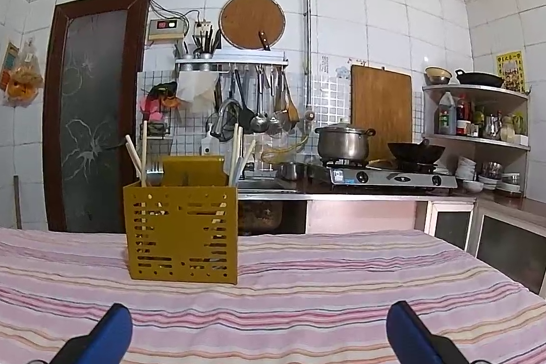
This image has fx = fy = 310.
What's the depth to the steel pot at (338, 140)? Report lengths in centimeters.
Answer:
About 133 cm
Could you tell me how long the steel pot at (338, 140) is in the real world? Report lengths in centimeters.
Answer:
About 24 cm
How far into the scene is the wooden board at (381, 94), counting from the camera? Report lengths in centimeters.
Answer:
About 168 cm
